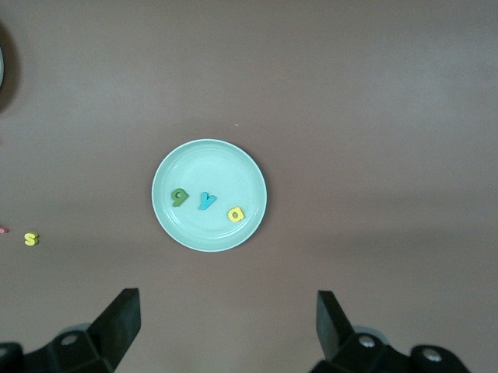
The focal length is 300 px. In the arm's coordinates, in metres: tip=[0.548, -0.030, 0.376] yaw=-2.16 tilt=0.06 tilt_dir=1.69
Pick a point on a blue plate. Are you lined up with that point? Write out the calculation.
Blue plate: at (210, 167)
Spot straight below the gripper: (251, 189)
Offset right in the picture ≈ -0.071 m
Offset up in the picture ≈ 0.040 m
Picture right, in the arm's axes = (cos(yaw), sin(yaw)) = (cos(-2.16), sin(-2.16)) = (-0.556, -0.831)
Picture up, in the arm's axes = (-sin(yaw), cos(yaw)) = (0.831, -0.556)
Move = offset right × picture right + offset up × picture up = -0.071 × (-0.556, -0.831) + 0.040 × (0.831, -0.556) = (0.073, 0.037) m
Goal = tip + move = (0.548, -0.030) + (0.073, 0.037) = (0.621, 0.007) m
Length of the move = √(0.073² + 0.037²) = 0.082 m
Lined up (within 0.02 m)? 0.082 ≥ 0.02, so no
